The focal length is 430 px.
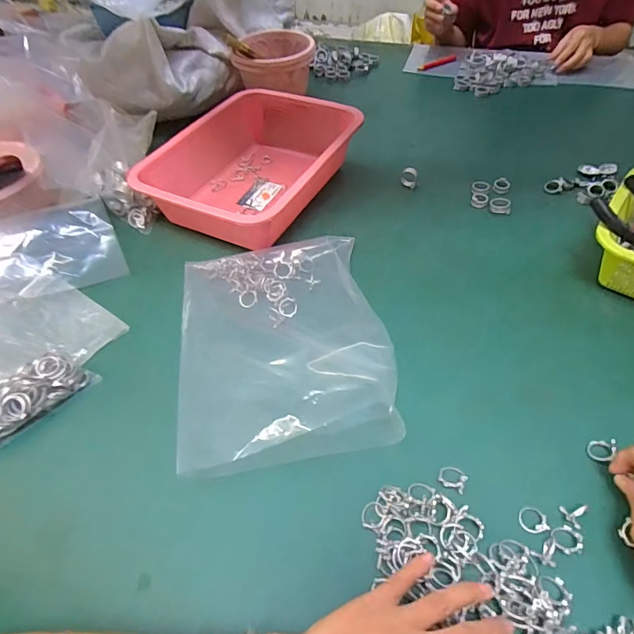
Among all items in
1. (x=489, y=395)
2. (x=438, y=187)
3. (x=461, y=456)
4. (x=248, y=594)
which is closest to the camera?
(x=248, y=594)

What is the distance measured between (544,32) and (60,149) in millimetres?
1055

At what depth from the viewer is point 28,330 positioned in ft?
1.625

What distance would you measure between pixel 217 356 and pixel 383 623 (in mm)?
270

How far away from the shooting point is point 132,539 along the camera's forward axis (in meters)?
0.360

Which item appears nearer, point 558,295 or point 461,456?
point 461,456

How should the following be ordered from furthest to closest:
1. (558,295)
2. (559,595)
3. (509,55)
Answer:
(509,55), (558,295), (559,595)

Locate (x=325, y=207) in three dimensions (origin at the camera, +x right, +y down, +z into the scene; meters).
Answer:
(0.012, -0.158, 0.624)

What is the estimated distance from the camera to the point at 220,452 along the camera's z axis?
359 millimetres

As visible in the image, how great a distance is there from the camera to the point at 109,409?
1.415 ft

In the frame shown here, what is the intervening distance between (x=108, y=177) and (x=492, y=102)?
0.695 m

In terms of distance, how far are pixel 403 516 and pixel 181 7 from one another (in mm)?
823

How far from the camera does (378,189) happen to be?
650 mm

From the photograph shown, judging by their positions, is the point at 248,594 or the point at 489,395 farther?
the point at 489,395

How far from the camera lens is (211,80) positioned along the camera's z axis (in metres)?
0.775

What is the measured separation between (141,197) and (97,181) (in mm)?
56

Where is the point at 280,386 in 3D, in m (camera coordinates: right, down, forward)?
(-0.036, 0.067, 0.420)

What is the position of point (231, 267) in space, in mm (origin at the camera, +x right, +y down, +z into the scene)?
(-104, -61, 529)

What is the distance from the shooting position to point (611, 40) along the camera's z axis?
0.981 meters

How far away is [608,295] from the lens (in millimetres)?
495

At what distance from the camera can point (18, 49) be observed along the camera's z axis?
0.628 meters

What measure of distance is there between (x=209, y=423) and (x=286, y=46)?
76.0 cm

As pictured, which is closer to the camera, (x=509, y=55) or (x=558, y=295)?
(x=558, y=295)
